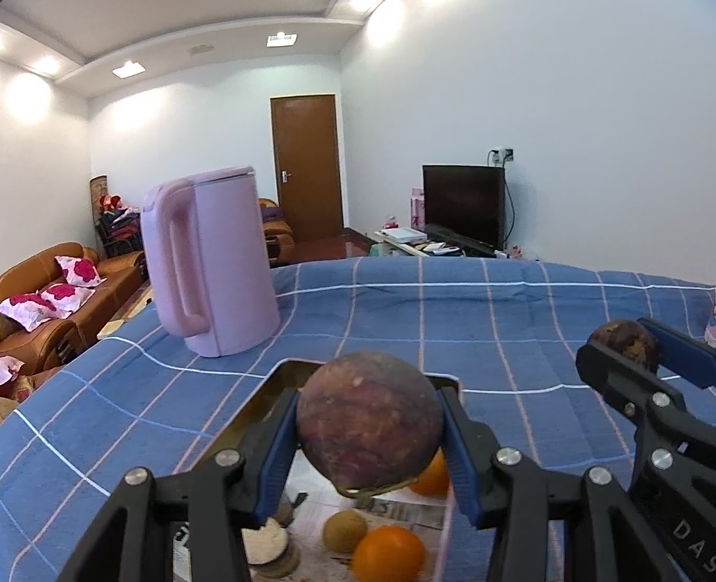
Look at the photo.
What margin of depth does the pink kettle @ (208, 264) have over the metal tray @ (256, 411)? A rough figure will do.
Approx. 10 centimeters.
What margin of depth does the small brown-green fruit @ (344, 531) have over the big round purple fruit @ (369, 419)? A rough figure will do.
Approx. 6 centimeters.
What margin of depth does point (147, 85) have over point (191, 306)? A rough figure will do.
Approx. 261 centimeters.
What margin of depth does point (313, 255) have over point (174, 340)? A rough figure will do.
Approx. 328 centimeters.
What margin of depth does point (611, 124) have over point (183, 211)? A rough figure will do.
Approx. 58 centimeters.
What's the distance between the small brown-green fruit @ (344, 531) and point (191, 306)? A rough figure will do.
Approx. 28 centimeters.
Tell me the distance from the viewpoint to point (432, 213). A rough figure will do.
Approx. 210 centimeters.
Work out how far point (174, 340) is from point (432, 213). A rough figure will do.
Approx. 196 centimeters.
